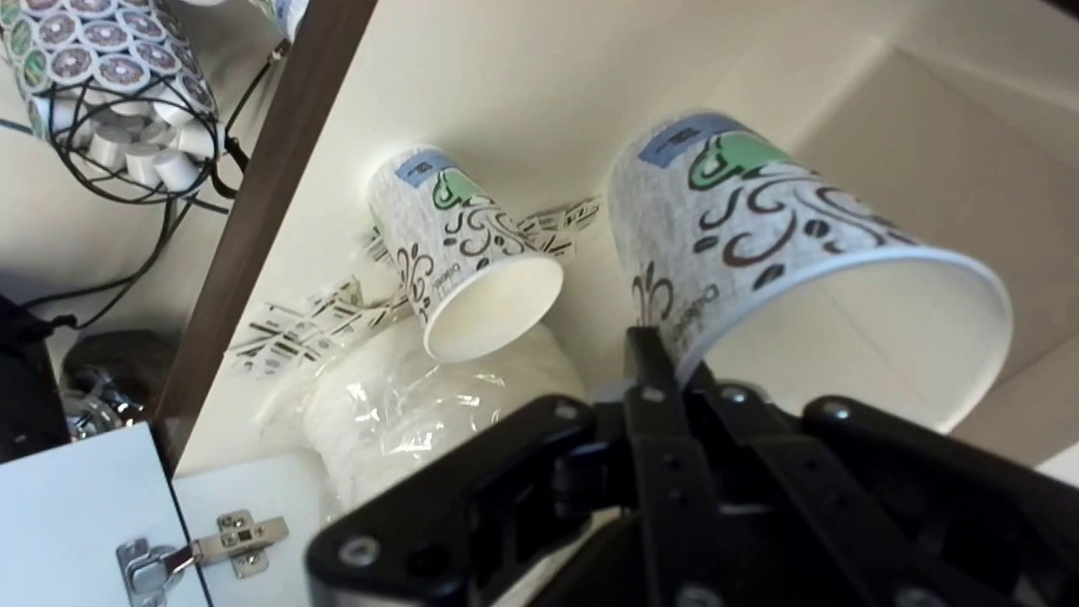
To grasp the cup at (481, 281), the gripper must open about 2.7 inches.
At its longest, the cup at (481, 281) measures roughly 4.9 inches.
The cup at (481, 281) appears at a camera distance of 12.2 inches.
